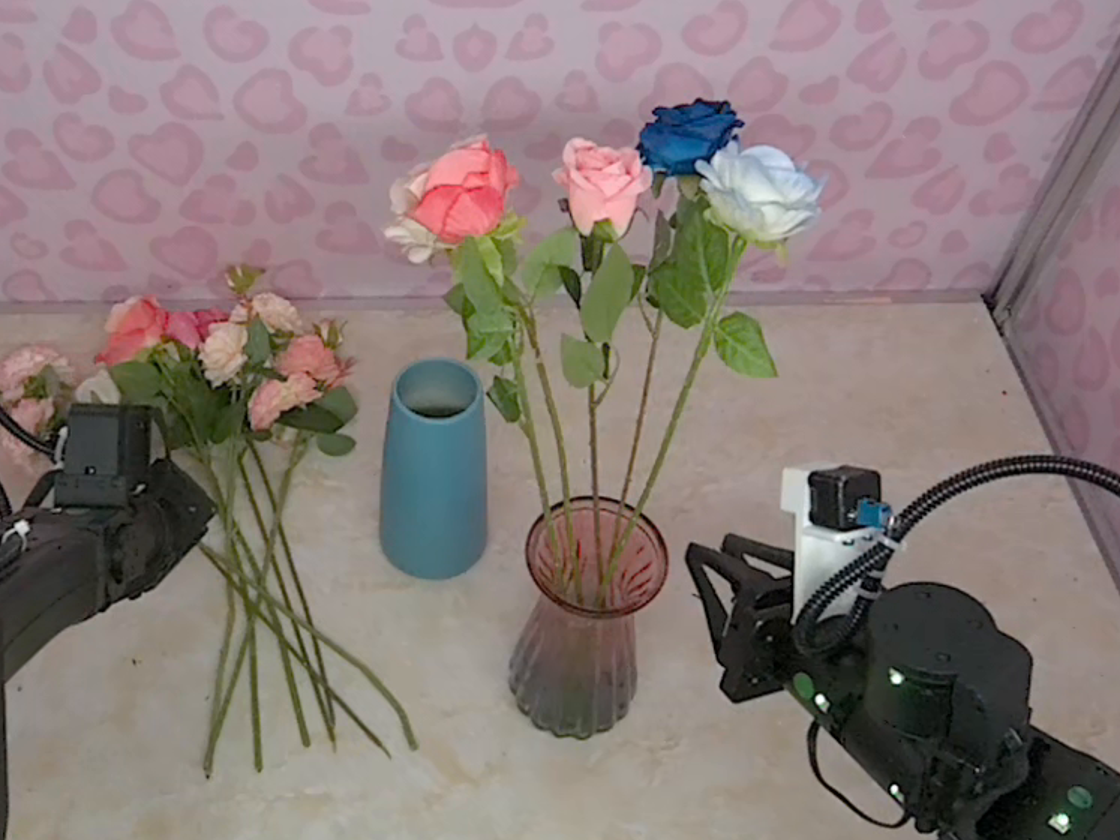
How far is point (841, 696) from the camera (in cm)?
61.2
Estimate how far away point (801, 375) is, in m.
1.165
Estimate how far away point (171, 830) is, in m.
0.876
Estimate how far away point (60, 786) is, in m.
0.896
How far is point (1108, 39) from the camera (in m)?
1.030
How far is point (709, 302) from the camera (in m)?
0.718
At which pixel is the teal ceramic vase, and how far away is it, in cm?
(434, 465), 91.2 cm
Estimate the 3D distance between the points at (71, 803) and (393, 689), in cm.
27.2
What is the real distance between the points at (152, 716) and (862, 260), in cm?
87.5
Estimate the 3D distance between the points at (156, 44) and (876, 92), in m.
0.681
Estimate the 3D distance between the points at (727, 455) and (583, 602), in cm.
41.0
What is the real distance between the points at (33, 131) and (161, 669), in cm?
53.5
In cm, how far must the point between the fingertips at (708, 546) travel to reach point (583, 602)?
9.0
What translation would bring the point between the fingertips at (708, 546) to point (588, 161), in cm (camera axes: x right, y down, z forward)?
-8.2, -24.8, -2.2
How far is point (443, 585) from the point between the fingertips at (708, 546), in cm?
32.5
